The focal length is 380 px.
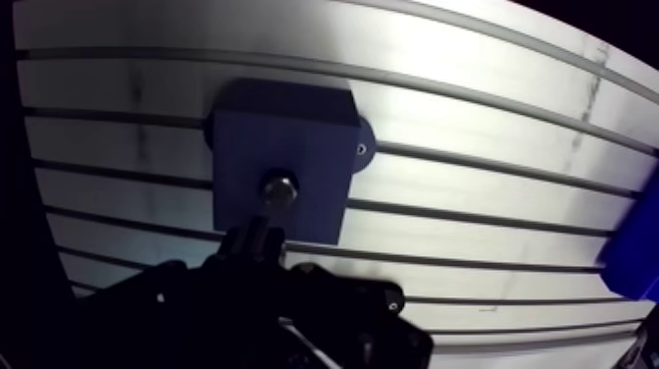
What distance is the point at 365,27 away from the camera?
8.70 inches

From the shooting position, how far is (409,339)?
0.096 meters

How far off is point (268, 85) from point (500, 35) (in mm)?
164

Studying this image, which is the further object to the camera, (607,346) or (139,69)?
(607,346)

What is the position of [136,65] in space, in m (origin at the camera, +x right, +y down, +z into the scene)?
(-0.132, -0.091, 0.228)

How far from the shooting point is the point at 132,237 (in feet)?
1.006

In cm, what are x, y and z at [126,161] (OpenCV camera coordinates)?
(-15.8, -2.6, 26.7)

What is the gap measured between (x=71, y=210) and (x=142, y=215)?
83 millimetres

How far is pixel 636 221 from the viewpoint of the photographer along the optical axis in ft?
0.946

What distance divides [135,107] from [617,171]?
0.415m

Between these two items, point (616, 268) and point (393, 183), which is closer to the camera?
point (393, 183)

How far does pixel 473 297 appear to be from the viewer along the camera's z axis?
350 millimetres

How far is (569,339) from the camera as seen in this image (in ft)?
1.332

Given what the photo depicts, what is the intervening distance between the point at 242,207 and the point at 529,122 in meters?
0.215

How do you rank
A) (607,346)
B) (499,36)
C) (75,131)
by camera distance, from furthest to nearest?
(607,346)
(75,131)
(499,36)

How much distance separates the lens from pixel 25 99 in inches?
9.19

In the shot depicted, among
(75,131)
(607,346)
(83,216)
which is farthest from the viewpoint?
(607,346)

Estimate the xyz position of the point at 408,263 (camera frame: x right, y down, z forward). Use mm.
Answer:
(73, 61, 323)

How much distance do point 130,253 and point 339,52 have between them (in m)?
0.257

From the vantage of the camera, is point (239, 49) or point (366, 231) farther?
point (366, 231)

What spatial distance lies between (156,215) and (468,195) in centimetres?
25.7

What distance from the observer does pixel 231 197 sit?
0.203 meters

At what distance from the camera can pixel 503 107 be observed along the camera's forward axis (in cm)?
25.3
